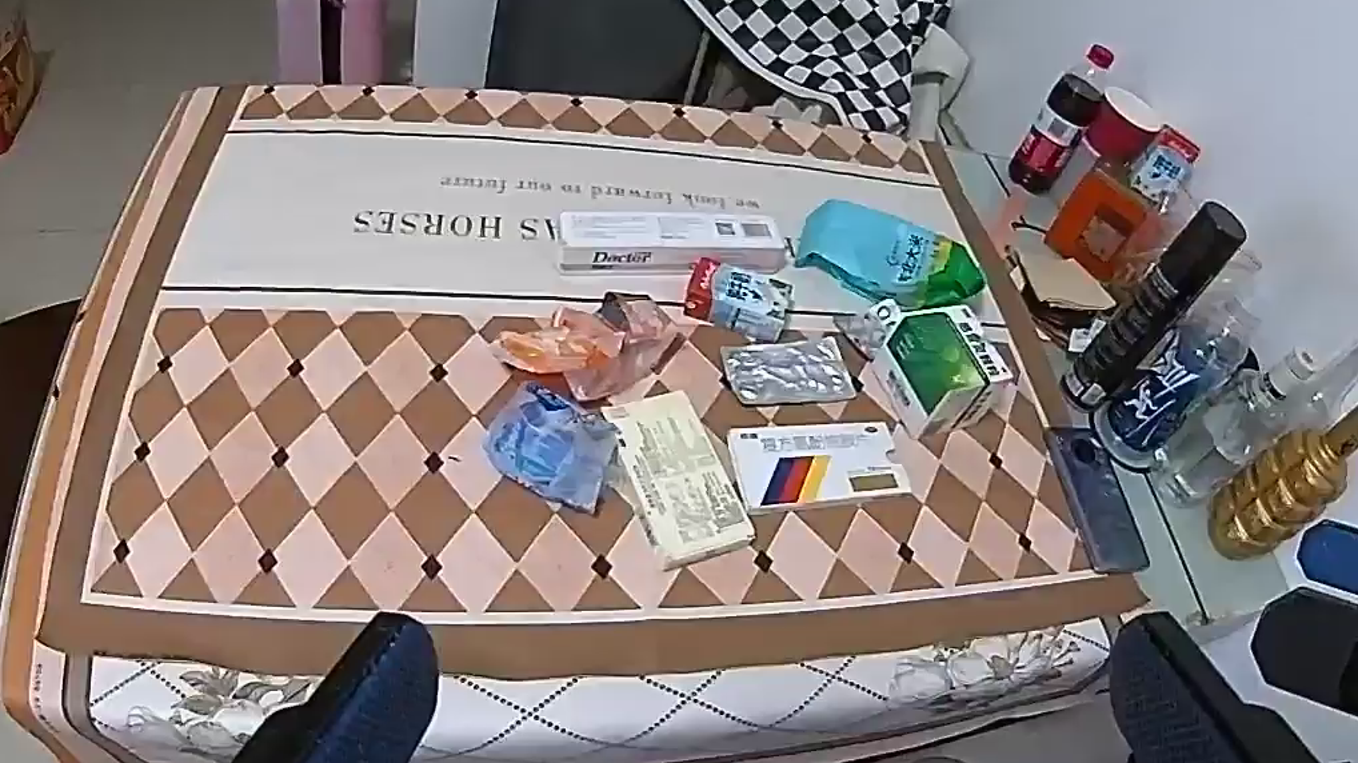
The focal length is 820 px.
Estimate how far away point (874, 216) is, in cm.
81.0
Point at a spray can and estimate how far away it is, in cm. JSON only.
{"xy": [1158, 302], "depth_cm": 69.6}
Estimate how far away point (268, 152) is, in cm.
69.0
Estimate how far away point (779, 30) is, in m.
1.338
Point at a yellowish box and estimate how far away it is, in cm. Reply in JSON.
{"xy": [685, 482], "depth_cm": 59.8}
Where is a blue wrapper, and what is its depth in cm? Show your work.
Pixel: (551, 448)
Edge pixels: (493, 416), (612, 475)
Size in the image = √((612 - 493)² + (475 - 416)²) = 133 px
True size ≈ 9.7 cm
Distance from the camera = focal length × true size / size in the image = 820 × 9.7 / 133 = 59.8 cm
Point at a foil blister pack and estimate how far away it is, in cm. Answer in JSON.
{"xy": [791, 371], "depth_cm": 71.0}
